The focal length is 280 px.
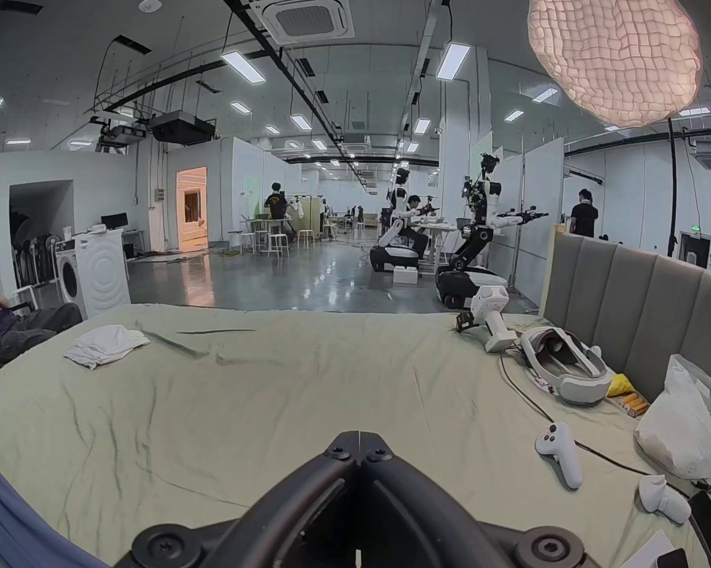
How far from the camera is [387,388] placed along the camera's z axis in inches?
21.67

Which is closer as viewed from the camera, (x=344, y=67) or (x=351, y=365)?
(x=351, y=365)

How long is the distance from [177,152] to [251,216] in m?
2.886

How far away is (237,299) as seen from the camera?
9.044 ft

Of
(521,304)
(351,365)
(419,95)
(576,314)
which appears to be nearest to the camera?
(351,365)

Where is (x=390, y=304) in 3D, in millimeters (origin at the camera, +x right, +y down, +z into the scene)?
(336, 193, 2650)

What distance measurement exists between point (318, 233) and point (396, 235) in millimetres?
2881

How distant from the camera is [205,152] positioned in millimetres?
6096

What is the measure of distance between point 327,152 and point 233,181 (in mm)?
2506

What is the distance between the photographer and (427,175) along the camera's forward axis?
6399mm

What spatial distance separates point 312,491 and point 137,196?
27.017 feet

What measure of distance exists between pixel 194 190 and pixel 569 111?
1002.7cm

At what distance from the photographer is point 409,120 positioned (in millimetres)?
6324

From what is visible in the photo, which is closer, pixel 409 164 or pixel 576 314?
pixel 576 314

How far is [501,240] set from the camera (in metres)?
3.567

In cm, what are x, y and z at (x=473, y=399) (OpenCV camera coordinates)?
(24.5, 23.4, 50.7)

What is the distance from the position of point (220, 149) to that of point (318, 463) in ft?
25.505

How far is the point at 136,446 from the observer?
0.320 metres

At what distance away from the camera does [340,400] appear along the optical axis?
511 mm

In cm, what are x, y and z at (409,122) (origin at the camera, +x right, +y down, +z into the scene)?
(134.2, -416.8, 633.3)

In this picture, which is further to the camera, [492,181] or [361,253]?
[361,253]

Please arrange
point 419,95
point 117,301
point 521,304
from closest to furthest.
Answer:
point 117,301 < point 521,304 < point 419,95

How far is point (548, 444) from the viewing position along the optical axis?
33.5 centimetres
